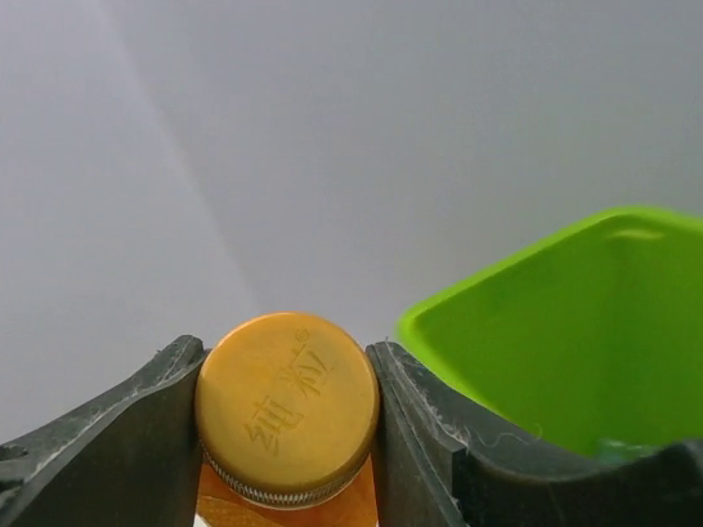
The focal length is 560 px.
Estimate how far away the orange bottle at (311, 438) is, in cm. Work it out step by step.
Real span ≈ 3.4 cm
Endpoints: (201, 438), (372, 438)
Span in pixels = 372 - 201 = 171 px
Distance = focal length * real span / span in pixels = 560 * 3.4 / 171 = 11.1 cm
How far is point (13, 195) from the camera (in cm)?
79.2
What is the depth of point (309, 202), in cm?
93.2
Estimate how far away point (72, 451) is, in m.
0.073
